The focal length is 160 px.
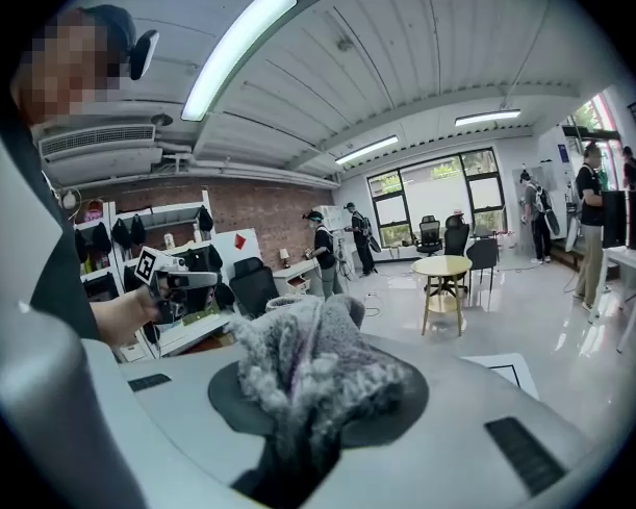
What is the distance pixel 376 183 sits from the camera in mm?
4344

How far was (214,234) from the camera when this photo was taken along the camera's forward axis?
1612 millimetres

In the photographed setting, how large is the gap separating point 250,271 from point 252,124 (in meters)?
1.997

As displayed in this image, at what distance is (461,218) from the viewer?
157.0 cm

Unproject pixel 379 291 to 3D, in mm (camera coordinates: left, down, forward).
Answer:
(-1156, 708, 2818)

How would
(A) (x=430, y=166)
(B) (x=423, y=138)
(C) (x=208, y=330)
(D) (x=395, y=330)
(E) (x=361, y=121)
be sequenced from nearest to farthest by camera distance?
1. (C) (x=208, y=330)
2. (D) (x=395, y=330)
3. (E) (x=361, y=121)
4. (B) (x=423, y=138)
5. (A) (x=430, y=166)

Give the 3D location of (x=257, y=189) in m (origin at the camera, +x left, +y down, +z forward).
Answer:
(1.201, -1.283, 2.896)

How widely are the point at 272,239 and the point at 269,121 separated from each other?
6.774 feet

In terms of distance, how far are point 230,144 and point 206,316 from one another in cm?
256.9

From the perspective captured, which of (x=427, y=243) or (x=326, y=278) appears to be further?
(x=427, y=243)

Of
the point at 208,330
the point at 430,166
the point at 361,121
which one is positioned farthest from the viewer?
the point at 430,166

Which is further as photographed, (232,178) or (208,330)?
(232,178)

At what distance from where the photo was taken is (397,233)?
4425mm

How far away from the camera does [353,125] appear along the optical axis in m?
2.257

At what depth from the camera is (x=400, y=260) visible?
425.1cm

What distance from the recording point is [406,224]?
4194mm

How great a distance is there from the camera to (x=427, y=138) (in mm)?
2867

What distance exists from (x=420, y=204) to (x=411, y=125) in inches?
85.11

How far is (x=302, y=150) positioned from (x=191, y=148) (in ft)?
6.742

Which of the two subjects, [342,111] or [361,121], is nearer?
[342,111]

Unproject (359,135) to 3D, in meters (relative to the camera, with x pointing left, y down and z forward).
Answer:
(-0.708, -2.029, 2.271)

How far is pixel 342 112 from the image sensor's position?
6.270 ft

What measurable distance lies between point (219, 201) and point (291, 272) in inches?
68.18
